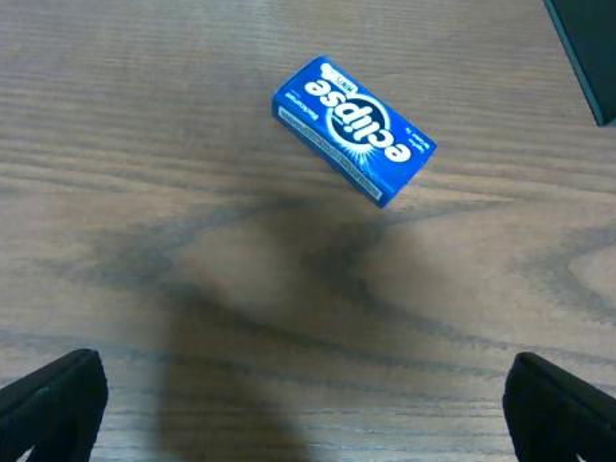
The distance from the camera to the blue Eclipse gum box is 0.21 m.
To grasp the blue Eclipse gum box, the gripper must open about 0.04 m.
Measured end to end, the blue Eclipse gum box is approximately 0.08 m.
